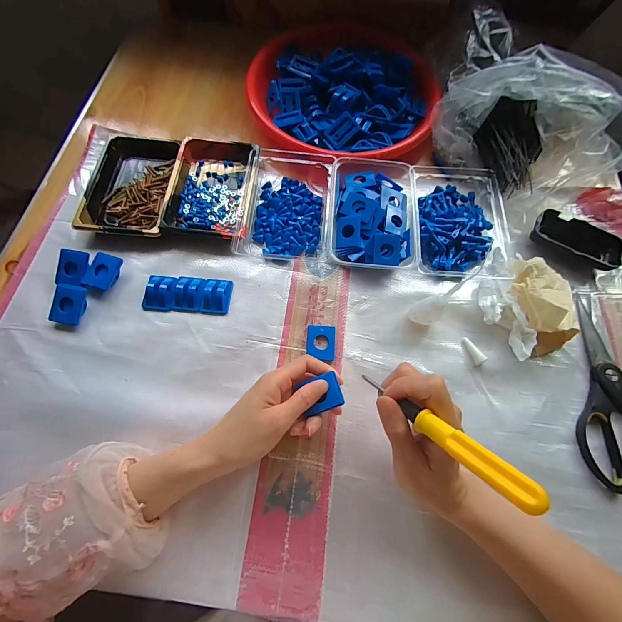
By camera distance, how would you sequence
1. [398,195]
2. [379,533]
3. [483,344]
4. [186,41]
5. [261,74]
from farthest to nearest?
[186,41]
[261,74]
[398,195]
[483,344]
[379,533]

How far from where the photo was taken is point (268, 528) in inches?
11.61

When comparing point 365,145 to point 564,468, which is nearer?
point 564,468

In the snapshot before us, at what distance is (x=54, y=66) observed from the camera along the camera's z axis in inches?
36.78

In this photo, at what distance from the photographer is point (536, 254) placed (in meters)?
0.422

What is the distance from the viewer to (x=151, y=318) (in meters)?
0.368

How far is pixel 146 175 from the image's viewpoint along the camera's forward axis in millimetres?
441

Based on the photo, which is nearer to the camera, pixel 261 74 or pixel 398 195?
pixel 398 195

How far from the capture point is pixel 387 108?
0.475 metres

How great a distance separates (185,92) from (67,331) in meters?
0.428

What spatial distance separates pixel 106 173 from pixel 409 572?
0.608 m

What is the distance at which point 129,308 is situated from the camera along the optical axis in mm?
369

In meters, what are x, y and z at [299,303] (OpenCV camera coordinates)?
(-0.015, -0.009, 0.380)

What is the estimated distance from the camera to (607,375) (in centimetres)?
35.1

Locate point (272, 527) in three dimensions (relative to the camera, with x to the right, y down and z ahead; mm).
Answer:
(-37, 208, 295)

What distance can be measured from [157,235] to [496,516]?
46.9 centimetres

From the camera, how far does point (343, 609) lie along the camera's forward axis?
281mm

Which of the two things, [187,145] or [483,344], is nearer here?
[483,344]

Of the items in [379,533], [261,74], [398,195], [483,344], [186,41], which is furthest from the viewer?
[186,41]

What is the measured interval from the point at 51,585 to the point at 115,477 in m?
0.072

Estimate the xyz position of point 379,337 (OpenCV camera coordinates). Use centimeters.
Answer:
(8.3, 3.2, 37.1)

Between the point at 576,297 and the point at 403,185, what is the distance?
26.8 centimetres

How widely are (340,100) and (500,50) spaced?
229 mm
